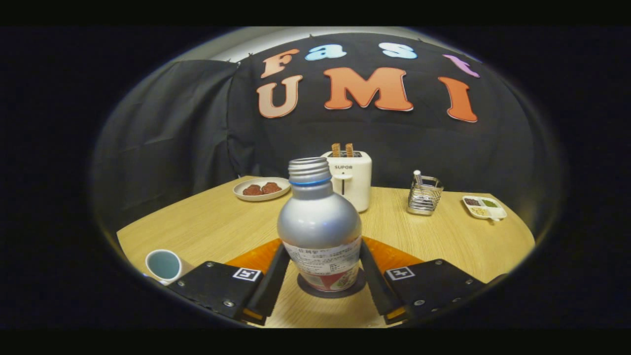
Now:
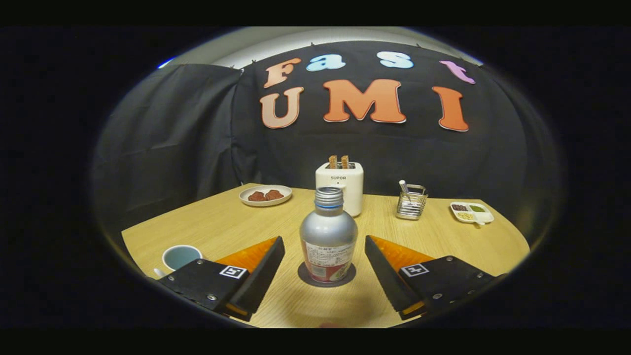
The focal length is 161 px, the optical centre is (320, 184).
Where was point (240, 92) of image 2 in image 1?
[236, 84]
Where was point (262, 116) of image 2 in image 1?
[258, 106]
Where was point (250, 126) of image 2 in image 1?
[247, 117]
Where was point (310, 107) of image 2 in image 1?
[309, 95]
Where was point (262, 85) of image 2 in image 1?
[258, 76]
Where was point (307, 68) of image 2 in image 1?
[306, 57]
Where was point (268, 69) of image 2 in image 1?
[265, 60]
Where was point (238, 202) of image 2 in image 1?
[232, 197]
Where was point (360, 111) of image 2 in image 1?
[363, 98]
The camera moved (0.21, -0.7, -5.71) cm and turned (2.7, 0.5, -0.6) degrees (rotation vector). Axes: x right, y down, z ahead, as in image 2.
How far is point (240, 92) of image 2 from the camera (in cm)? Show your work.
In image 1: (236, 84)
Lens distortion: too large to triangulate
Depth ≈ 83.5 cm
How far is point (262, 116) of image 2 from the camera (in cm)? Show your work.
In image 1: (258, 106)
Lens distortion: too large to triangulate
Depth ≈ 88.9 cm
